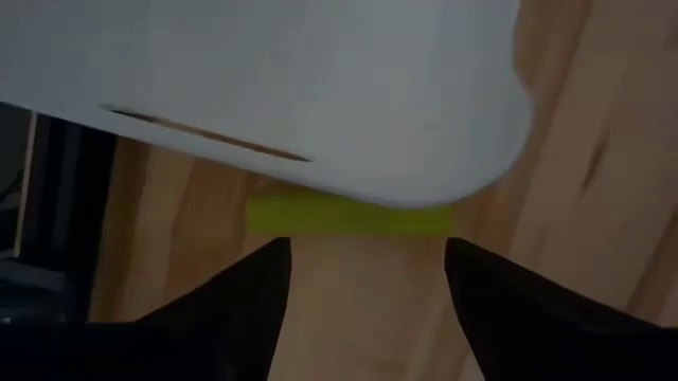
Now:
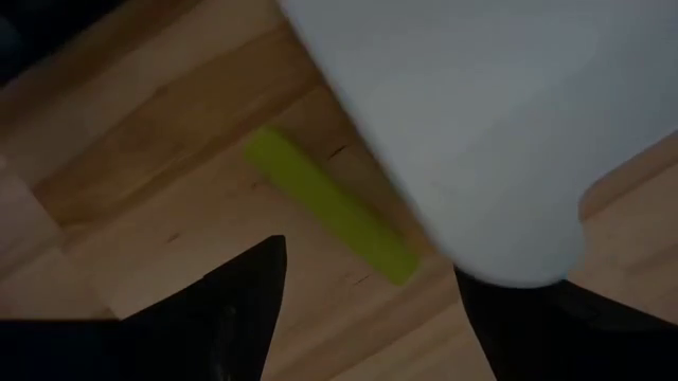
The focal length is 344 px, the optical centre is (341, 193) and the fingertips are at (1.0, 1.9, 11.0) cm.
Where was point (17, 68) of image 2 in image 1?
[85, 292]
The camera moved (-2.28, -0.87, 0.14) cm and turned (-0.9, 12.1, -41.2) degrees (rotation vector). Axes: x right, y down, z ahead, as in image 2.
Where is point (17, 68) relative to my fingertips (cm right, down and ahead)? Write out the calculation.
Same point in image 1: (85, 292)
Lens distortion: small
Corrected for the turn = (85, 292) rotated by (0.9, -12.1, 41.2) degrees = (-47, 43)
Disparity in x = -47 − 17 = -64 px
Pixels from centre = -47 − 341 = -388 px
Depth = (focal length × move right − pixels from centre × move ahead) ÷ disparity = (344 × (-2.28) − (-388) × 0.14) ÷ (-64) = (-784.32 − (-54.32)) ÷ (-64) = -730 ÷ (-64) = 11.4 cm
Right of the camera ≈ -10.9 cm
Down from the camera ≈ -4.2 cm
Offset = (right, down, depth) − fingertips = (-10.9, -4.2, 11.4) − (1.0, 1.9, 11.0) = (-11.9, -6.1, 0.4) cm
Would closing now pinch that exact spot? no
